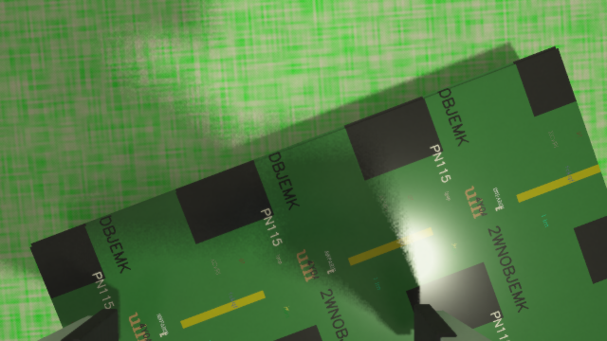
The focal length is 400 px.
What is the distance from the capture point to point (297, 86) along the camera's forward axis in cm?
14.9

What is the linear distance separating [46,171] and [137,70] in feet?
0.167

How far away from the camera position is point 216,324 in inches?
5.14

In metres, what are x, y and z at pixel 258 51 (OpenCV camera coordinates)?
(-0.017, -0.044, 0.148)

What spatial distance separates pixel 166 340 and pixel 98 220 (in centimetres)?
4.5

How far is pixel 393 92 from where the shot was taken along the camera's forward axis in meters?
0.149

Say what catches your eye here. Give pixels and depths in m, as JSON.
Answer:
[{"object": "book", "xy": [368, 229], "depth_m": 0.130}]

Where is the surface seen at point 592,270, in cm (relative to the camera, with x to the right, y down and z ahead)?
(9.5, 3.3, 13.1)

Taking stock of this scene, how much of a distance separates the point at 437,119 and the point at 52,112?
13.7 cm

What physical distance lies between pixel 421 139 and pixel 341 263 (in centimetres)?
4.8

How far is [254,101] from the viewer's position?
0.149 meters

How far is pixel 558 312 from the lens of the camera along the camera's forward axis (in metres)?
0.131

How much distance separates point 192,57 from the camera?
0.148 meters

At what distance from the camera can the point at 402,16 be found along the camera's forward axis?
0.486 feet

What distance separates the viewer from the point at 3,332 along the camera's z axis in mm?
151
